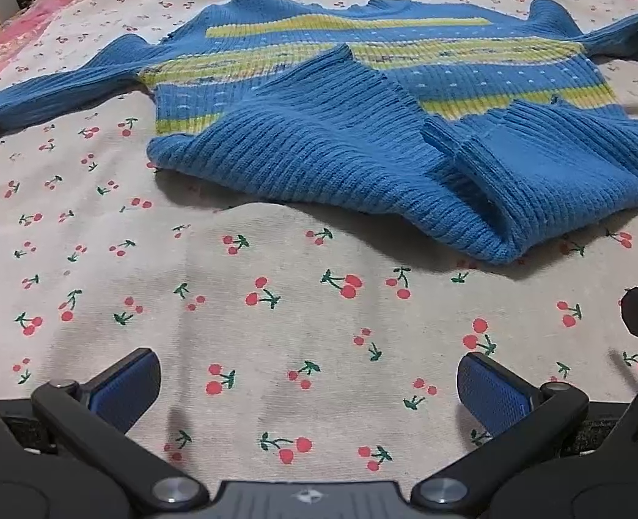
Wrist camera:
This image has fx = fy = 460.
- nearer to lens (the cherry-print bedsheet at column 122, row 253 / the spot at pixel column 91, row 196): cherry-print bedsheet at column 122, row 253
- camera proximity the spot at pixel column 596, row 246 vs the spot at pixel column 15, row 177: spot at pixel column 596, row 246
- sensor-to-spot at pixel column 590, row 14 distance (m): 0.49
- the spot at pixel column 269, row 439 vs the spot at pixel column 71, row 322 nearer: spot at pixel column 269, row 439
- lens-to-spot at pixel column 67, row 54 distance (m): 0.46
